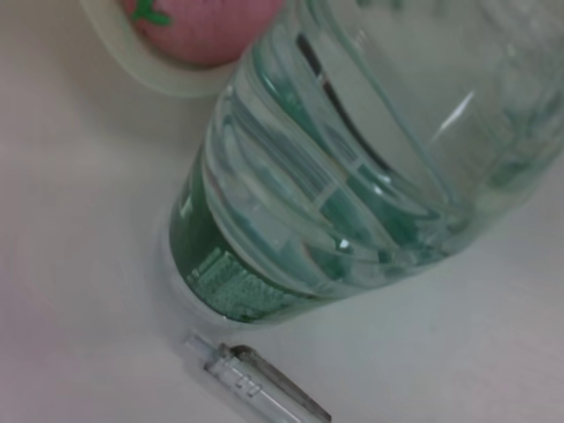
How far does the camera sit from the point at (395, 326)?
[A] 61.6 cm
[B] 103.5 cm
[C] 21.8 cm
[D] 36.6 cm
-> [C] 21.8 cm
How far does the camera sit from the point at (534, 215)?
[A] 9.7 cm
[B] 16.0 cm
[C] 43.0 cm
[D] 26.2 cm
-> [D] 26.2 cm
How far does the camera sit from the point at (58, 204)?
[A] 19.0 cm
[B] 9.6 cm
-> [A] 19.0 cm
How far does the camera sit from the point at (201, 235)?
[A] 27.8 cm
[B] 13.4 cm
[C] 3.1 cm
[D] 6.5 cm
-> [B] 13.4 cm
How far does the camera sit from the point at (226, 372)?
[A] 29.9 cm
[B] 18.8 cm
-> [B] 18.8 cm
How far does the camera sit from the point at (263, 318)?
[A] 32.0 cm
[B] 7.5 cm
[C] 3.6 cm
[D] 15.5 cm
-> [D] 15.5 cm
